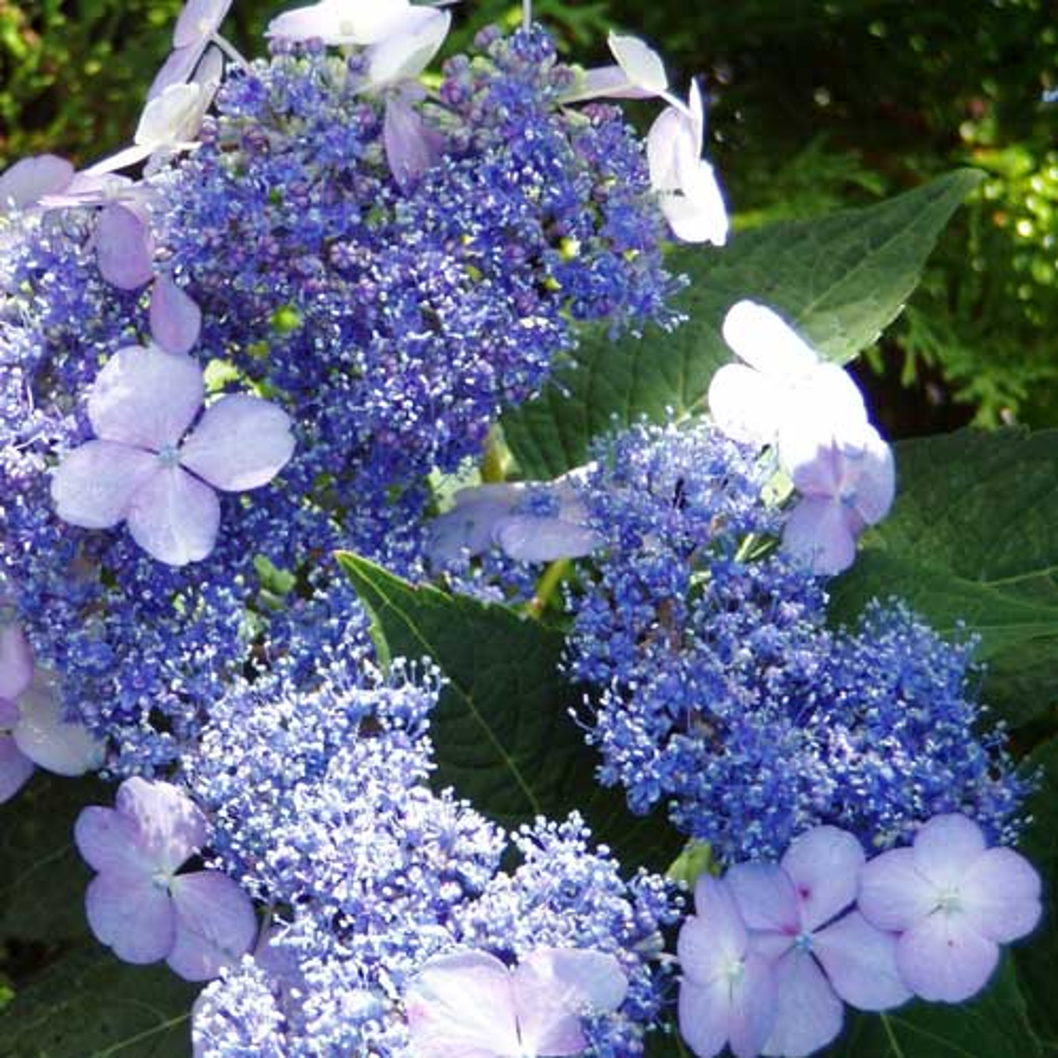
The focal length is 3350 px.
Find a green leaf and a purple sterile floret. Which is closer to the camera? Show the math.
Green leaf: at (762, 267), depth ≈ 56.8 cm
Purple sterile floret: at (157, 887), depth ≈ 47.8 cm
Depths: 47.8 < 56.8
Closer: purple sterile floret
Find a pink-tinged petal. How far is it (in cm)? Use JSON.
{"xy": [240, 443], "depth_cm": 48.5}
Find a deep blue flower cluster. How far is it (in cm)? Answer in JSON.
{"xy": [762, 671], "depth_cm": 46.7}
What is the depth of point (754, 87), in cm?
69.4
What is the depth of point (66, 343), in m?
0.494
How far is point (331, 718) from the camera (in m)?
0.458
